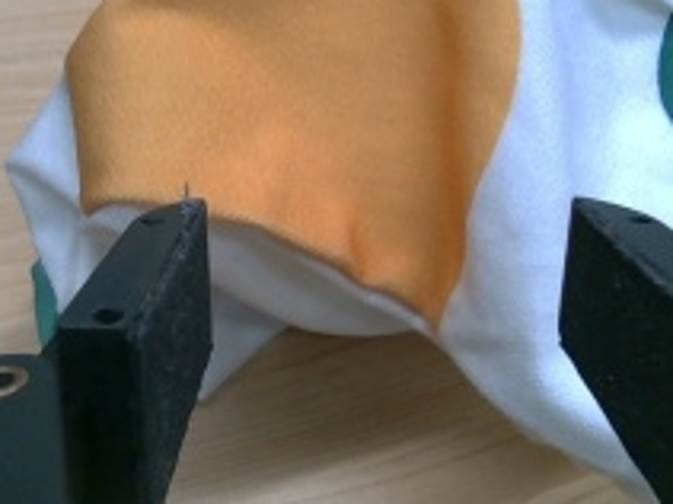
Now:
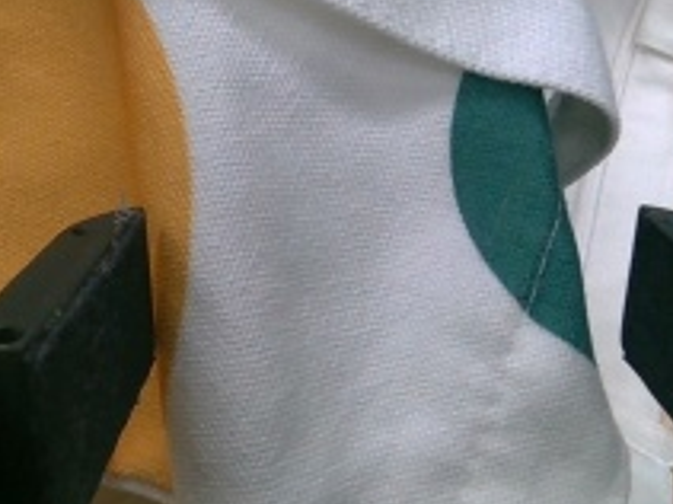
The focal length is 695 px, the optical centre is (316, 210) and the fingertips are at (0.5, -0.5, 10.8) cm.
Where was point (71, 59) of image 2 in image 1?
out of view
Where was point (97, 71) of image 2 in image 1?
out of view
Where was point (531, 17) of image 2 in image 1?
out of view
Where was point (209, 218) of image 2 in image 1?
[533, 62]
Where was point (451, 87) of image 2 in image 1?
[660, 24]
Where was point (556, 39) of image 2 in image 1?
out of view
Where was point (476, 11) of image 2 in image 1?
out of view
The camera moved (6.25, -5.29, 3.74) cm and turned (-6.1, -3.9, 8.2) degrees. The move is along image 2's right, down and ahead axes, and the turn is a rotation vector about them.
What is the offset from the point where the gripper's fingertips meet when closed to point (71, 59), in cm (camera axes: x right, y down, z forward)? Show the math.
In image 1: out of view, so can't triangulate
Depth ≈ 12.3 cm
Right of the camera = (x − centre x) × depth ÷ focal length = (71 − 316) × 12.3 ÷ 695 = -4.3 cm
Down from the camera = (y − centre y) × depth ÷ focal length = (59 − 210) × 12.3 ÷ 695 = -2.7 cm
Offset = (right, down, depth) − fingertips = (-4.3, -2.7, 12.3) − (0.5, -0.5, 10.8) = (-4.8, -2.2, 1.5) cm
Would the fingertips close on that exact spot? no
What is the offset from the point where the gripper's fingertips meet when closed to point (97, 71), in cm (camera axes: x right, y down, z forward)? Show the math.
In image 1: out of view, so can't triangulate
Depth ≈ 12.4 cm
Right of the camera = (x − centre x) × depth ÷ focal length = (97 − 316) × 12.4 ÷ 695 = -3.9 cm
Down from the camera = (y − centre y) × depth ÷ focal length = (71 − 210) × 12.4 ÷ 695 = -2.5 cm
Offset = (right, down, depth) − fingertips = (-3.9, -2.5, 12.4) − (0.5, -0.5, 10.8) = (-4.4, -2.0, 1.6) cm
Would the fingertips close on that exact spot? no
